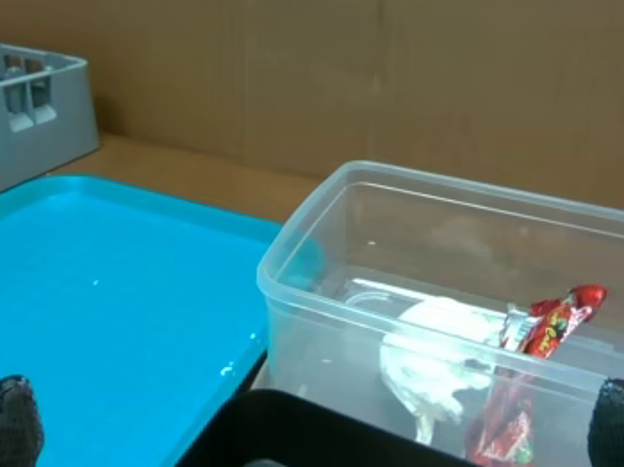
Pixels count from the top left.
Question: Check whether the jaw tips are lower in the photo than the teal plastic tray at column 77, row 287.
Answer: Yes.

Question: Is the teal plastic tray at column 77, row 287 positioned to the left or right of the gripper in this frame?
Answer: Left for the teal plastic tray.

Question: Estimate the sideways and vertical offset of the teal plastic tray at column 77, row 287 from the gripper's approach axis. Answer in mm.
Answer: It's 178 mm to the left and 170 mm down.

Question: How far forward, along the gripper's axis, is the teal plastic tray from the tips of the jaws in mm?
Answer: About 292 mm, forward only.

